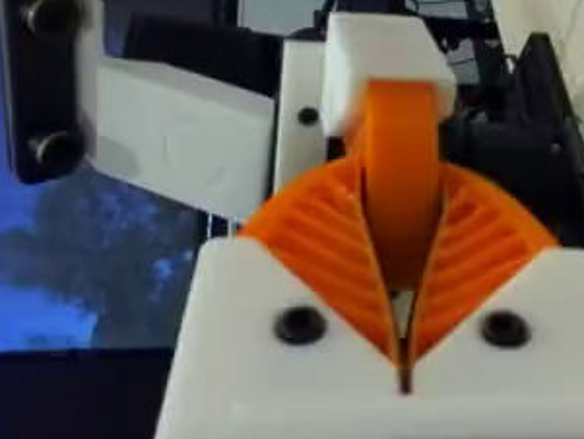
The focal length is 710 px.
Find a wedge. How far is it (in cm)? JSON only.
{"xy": [400, 164], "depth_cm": 17.2}
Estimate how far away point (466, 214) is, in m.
0.17
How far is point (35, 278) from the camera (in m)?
1.93
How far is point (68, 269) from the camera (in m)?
1.96
